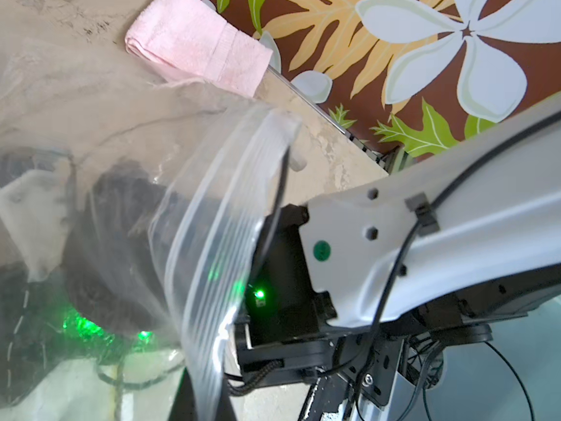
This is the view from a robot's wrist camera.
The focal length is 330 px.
**Question:** Is the point at x=330, y=1 farther from the camera than the point at x=466, y=209? (Y/N)
**Answer:** Y.

**Question:** What is the depth value of the point at x=487, y=103, in cm?
**Answer:** 56.1

**Question:** I'd like to know the distance between the point at x=487, y=103 and the point at x=370, y=384. Answer in cm.
**Answer:** 41.5

**Question:** What's the as-the-crow-flies distance from the point at x=466, y=209 to the point at x=330, y=1, in cm?
**Answer:** 50.7

**Question:** If you measured straight from the point at x=257, y=62 to the point at x=156, y=79 with a ruler, what would you get, in cm?
**Answer:** 16.0

**Question:** Which of the point at x=257, y=62 and the point at x=370, y=384 is at the front, depth-wise?
**Answer:** point at x=370, y=384

**Question:** Which is more close to camera, the point at x=156, y=79 or the point at x=293, y=316?
**Answer:** point at x=293, y=316

